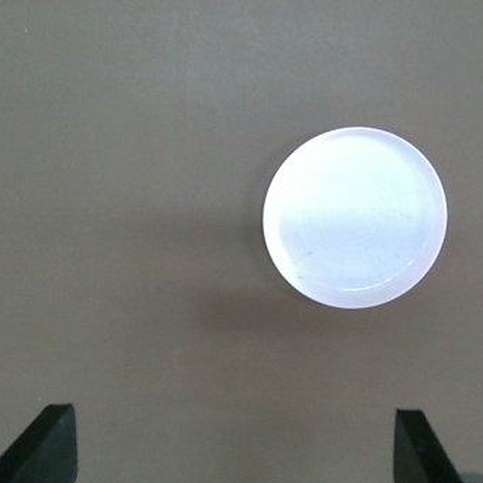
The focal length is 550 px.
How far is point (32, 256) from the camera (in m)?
0.570
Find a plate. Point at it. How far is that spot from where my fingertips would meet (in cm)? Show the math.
Where the fingertips would meet: pixel (240, 422), depth ≈ 16.4 cm
Plate: pixel (354, 208), depth ≈ 56.3 cm
Ahead = object depth − fingertip depth = 56.3 − 16.4 = 39.9 cm
Right of the fingertips ≈ 9.2 cm
Down from the fingertips ≈ -7.6 cm
Distance = √(ahead² + right² + down²) = √(39.9² + 9.2² + (-7.6)²) = 41.6 cm
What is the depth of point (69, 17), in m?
0.528
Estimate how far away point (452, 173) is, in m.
0.559
